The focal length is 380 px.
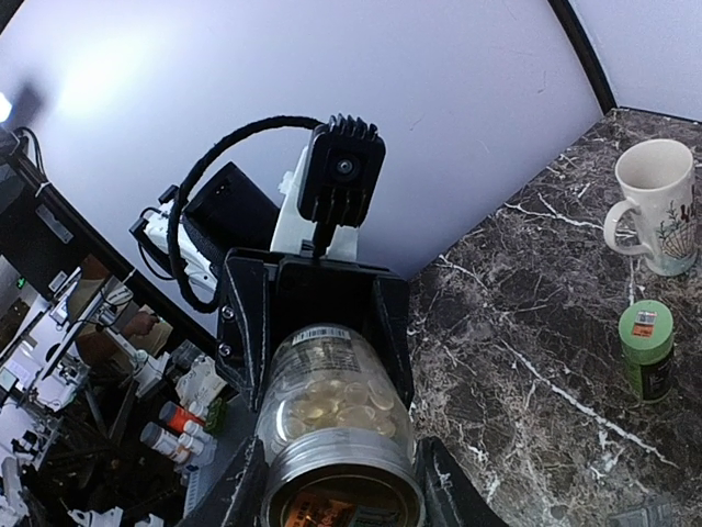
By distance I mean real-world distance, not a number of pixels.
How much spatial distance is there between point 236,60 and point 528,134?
1.871 feet

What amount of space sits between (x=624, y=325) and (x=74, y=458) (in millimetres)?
3508

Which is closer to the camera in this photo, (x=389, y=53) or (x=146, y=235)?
(x=146, y=235)

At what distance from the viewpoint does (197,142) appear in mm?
594

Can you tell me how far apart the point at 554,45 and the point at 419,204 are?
455 mm

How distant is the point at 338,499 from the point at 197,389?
2.932 feet

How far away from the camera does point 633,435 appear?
25.6 cm

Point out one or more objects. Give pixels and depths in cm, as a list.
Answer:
- pills (330, 401): 10.0 cm

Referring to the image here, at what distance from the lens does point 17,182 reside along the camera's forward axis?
59.7cm

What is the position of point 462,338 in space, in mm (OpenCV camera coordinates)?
(173, 106, 511)

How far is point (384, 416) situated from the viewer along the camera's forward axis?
0.321 ft

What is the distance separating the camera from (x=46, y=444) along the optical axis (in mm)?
2112

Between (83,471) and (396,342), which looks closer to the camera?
(396,342)

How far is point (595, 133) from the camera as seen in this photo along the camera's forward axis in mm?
599

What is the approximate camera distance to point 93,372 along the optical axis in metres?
3.083

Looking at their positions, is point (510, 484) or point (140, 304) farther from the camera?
point (140, 304)

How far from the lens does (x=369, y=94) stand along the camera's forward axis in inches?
23.76

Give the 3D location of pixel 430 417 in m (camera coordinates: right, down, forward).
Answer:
(0.116, 0.197, 0.448)
